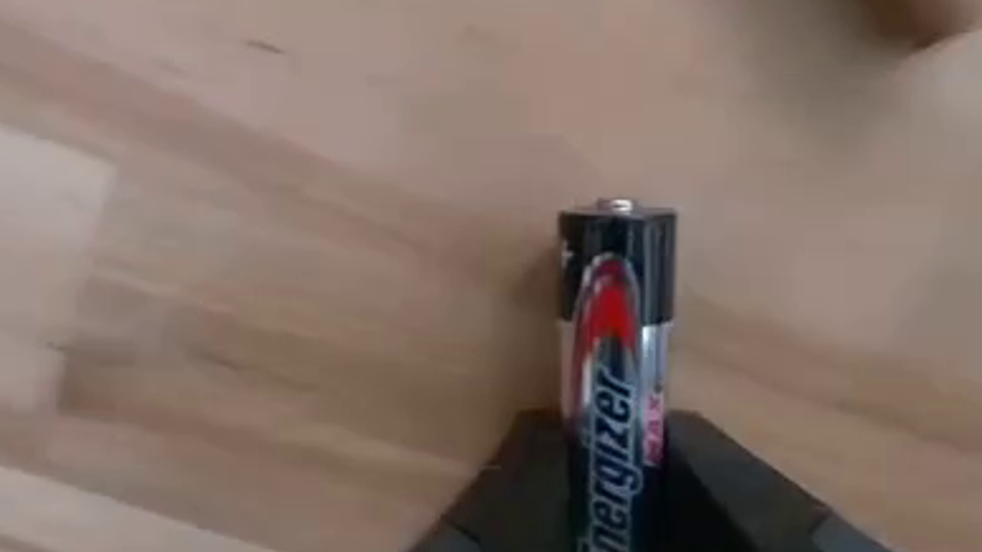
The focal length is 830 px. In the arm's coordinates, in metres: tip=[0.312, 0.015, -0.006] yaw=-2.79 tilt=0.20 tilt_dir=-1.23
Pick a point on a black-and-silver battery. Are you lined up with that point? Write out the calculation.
Black-and-silver battery: at (613, 231)
Spot straight below the gripper: (614, 449)
Gap right in the image ≈ -0.002 m
Gap up in the image ≈ 0.029 m
Image right, in the arm's axes = (cos(yaw), sin(yaw)) = (cos(-2.79), sin(-2.79)) = (-0.939, -0.344)
Image up, in the arm's axes = (-sin(yaw), cos(yaw)) = (0.344, -0.939)
Move = gap right · image right + gap up · image up = -0.002 · (-0.939, -0.344) + 0.029 · (0.344, -0.939) = (0.012, -0.027) m
Goal = tip + move = (0.312, 0.015) + (0.012, -0.027) = (0.324, -0.012) m
Length of the move = √(0.012² + (-0.027)²) = 0.030 m
Lined up (within 0.02 m)? 0.030 ≥ 0.02, so no
